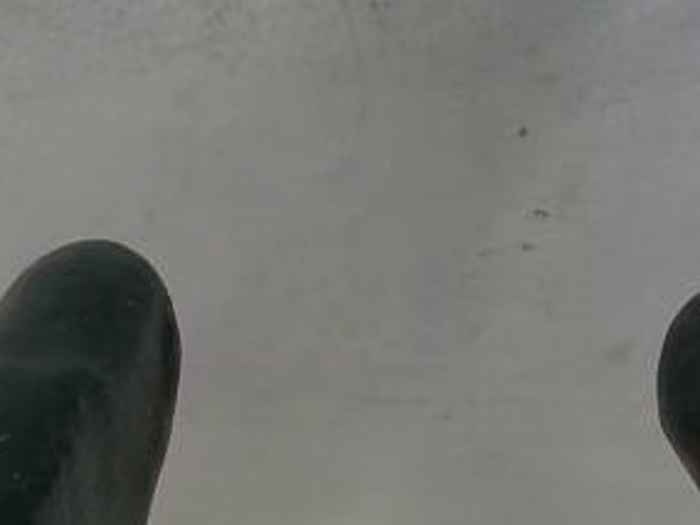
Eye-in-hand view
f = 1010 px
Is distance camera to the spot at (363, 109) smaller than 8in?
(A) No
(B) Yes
A
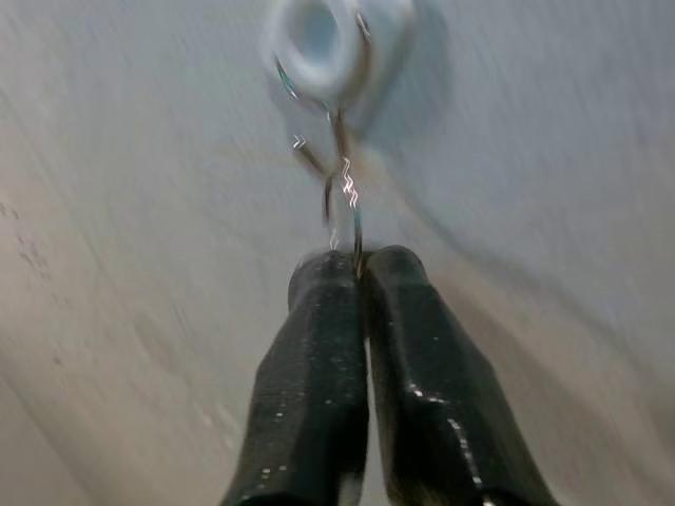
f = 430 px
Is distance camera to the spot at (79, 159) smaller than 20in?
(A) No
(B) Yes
B
